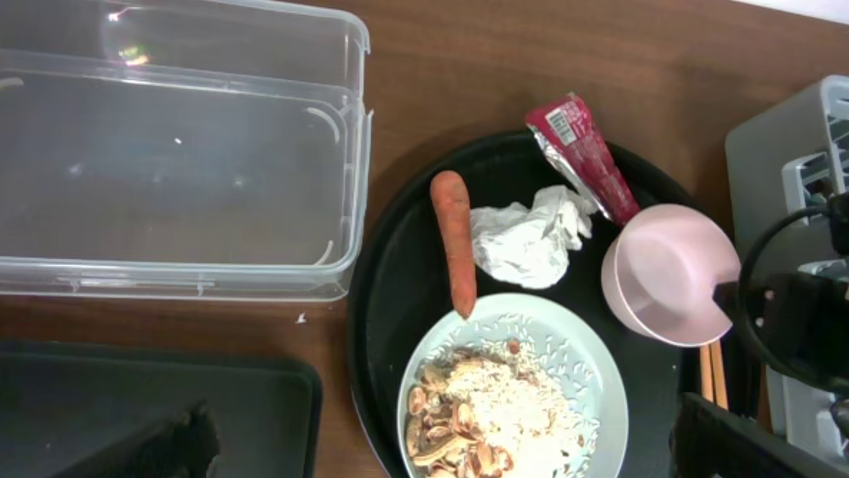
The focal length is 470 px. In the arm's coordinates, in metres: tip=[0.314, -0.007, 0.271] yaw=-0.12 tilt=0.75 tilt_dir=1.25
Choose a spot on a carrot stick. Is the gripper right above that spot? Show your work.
Carrot stick: at (451, 259)
Spot straight below the gripper: (379, 396)
Offset right in the image ≈ 0.050 m
Offset up in the image ≈ 0.104 m
Image right, in the arm's axes = (cos(yaw), sin(yaw)) = (cos(-0.12), sin(-0.12)) = (0.993, -0.120)
Image up, in the arm's axes = (-sin(yaw), cos(yaw)) = (0.120, 0.993)
Move = offset right × image right + offset up × image up = 0.050 × (0.993, -0.120) + 0.104 × (0.120, 0.993) = (0.062, 0.097) m
Target = tip + move = (0.314, -0.007) + (0.062, 0.097) = (0.376, 0.090) m
Length of the move = √(0.062² + 0.097²) = 0.115 m
Lined up (within 0.02 m)? 0.115 ≥ 0.02, so no
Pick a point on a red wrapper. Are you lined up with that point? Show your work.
Red wrapper: at (580, 142)
Spot straight below the gripper: (379, 396)
Offset right in the image ≈ 0.166 m
Offset up in the image ≈ 0.220 m
Image right, in the arm's axes = (cos(yaw), sin(yaw)) = (cos(-0.12), sin(-0.12)) = (0.993, -0.120)
Image up, in the arm's axes = (-sin(yaw), cos(yaw)) = (0.120, 0.993)
Move = offset right × image right + offset up × image up = 0.166 × (0.993, -0.120) + 0.220 × (0.120, 0.993) = (0.191, 0.199) m
Target = tip + move = (0.314, -0.007) + (0.191, 0.199) = (0.505, 0.192) m
Length of the move = √(0.191² + 0.199²) = 0.276 m
Lined up (within 0.02 m)? 0.276 ≥ 0.02, so no
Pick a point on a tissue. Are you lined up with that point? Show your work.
Tissue: at (527, 244)
Spot straight below the gripper: (379, 396)
Offset right in the image ≈ 0.113 m
Offset up in the image ≈ 0.122 m
Image right, in the arm's axes = (cos(yaw), sin(yaw)) = (cos(-0.12), sin(-0.12)) = (0.993, -0.120)
Image up, in the arm's axes = (-sin(yaw), cos(yaw)) = (0.120, 0.993)
Move = offset right × image right + offset up × image up = 0.113 × (0.993, -0.120) + 0.122 × (0.120, 0.993) = (0.127, 0.108) m
Target = tip + move = (0.314, -0.007) + (0.127, 0.108) = (0.441, 0.101) m
Length of the move = √(0.127² + 0.108²) = 0.167 m
Lined up (within 0.02 m)? 0.167 ≥ 0.02, so no
